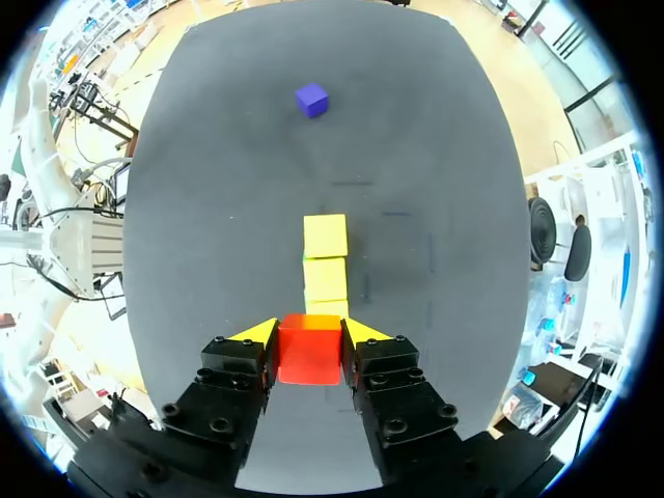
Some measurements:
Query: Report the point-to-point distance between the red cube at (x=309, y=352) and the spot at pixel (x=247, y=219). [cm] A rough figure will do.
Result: 19
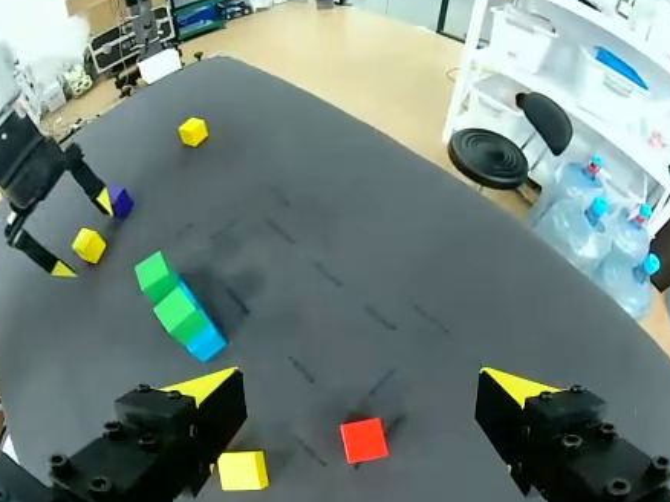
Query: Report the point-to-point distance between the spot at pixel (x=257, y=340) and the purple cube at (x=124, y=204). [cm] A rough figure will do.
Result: 27
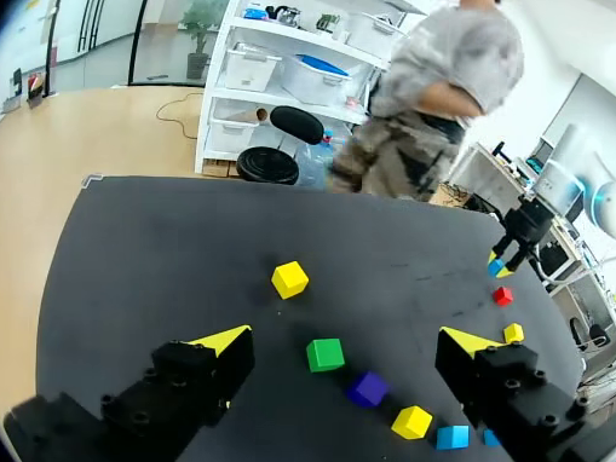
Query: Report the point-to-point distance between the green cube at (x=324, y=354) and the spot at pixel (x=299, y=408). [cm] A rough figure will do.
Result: 7
